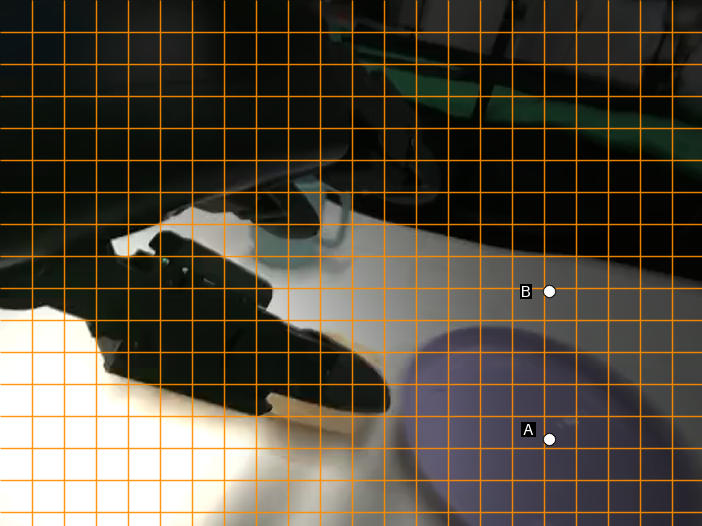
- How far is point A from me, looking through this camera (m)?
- 0.306 metres
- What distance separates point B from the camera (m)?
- 0.488 metres
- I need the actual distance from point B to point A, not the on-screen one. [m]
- 0.221 metres
